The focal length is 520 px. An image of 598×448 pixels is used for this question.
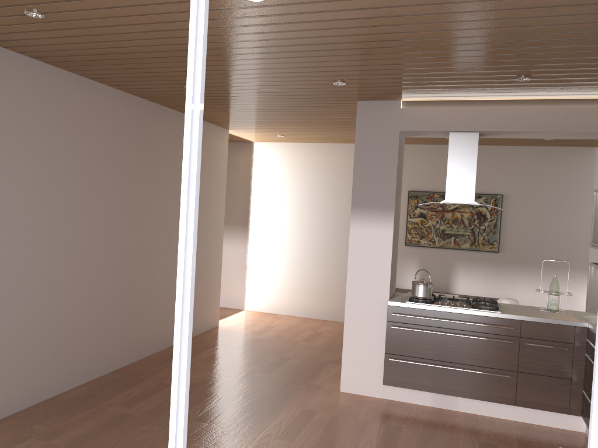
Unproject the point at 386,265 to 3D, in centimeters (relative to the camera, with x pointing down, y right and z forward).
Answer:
(37, 79, 468)

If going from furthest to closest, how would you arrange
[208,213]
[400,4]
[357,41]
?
1. [208,213]
2. [357,41]
3. [400,4]

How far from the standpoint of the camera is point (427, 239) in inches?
292

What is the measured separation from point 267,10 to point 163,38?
0.89m

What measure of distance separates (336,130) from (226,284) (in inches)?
130

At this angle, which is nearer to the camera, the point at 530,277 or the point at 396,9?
the point at 396,9

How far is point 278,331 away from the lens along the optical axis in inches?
276

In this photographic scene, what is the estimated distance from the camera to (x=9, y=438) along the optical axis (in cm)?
354

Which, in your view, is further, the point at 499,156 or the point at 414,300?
the point at 499,156

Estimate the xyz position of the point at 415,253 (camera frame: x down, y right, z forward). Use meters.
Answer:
(0.43, 1.68, 7.48)

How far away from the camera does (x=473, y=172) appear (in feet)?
14.8

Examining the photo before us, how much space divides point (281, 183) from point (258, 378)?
3746 mm

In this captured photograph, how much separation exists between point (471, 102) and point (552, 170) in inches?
122

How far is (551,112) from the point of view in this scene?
424 centimetres

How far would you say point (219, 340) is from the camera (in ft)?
21.0

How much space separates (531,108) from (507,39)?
156cm

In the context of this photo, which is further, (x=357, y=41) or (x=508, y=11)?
(x=357, y=41)

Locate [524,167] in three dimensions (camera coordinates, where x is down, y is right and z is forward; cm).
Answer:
(-76, 306, 701)

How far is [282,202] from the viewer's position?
8122 mm

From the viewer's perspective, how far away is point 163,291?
579 centimetres

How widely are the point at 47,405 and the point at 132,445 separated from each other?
1.05m

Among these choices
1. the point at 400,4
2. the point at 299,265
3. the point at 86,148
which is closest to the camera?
the point at 400,4

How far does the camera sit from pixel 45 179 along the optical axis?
13.4ft
